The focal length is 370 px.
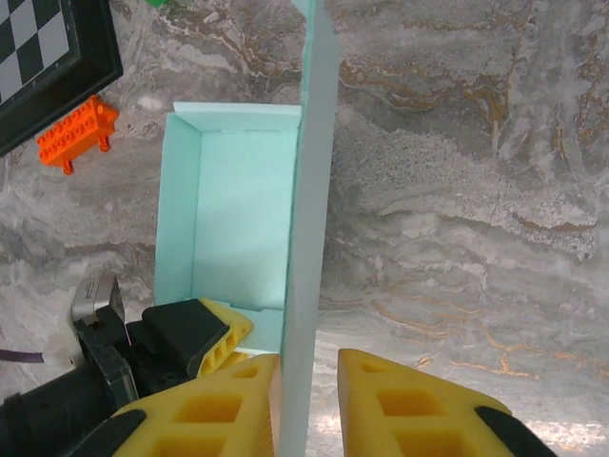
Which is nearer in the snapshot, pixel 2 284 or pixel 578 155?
pixel 578 155

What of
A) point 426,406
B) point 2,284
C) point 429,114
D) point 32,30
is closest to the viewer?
point 426,406

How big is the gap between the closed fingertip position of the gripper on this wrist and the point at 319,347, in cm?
19.0

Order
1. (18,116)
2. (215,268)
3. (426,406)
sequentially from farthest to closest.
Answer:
(18,116) → (215,268) → (426,406)

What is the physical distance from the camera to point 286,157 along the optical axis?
0.26 metres

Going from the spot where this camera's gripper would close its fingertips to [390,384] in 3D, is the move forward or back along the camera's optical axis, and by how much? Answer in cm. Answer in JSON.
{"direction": "back", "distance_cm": 2.1}

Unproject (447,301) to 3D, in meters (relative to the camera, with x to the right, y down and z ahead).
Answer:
(0.090, 0.046, 0.236)

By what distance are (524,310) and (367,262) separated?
99 mm

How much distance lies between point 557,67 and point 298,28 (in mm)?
176

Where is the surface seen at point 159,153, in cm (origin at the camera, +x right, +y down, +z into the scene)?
(-13.7, -7.0, 34.7)

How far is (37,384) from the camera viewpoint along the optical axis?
437 millimetres

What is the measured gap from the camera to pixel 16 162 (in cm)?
45.5

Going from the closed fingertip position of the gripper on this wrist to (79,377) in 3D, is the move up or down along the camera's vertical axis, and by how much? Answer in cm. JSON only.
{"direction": "down", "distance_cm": 4.3}

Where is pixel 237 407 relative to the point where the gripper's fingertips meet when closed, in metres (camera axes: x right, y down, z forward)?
(-0.014, -0.002, -0.025)

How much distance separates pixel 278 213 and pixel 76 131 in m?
0.25

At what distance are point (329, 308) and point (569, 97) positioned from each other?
0.20 metres

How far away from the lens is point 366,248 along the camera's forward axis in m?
0.26

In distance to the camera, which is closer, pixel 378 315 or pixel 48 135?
pixel 378 315

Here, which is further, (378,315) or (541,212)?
(378,315)

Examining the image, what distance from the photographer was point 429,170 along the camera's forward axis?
24.0 cm

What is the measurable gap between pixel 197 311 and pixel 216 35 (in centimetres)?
23.2

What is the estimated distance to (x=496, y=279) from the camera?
0.22 metres

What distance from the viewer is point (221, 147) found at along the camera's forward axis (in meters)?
0.27

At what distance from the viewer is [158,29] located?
0.35 metres

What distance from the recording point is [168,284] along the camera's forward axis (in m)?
0.26

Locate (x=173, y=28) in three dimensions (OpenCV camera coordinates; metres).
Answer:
(-0.121, -0.184, 0.338)

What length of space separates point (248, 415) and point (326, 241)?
21.1 cm
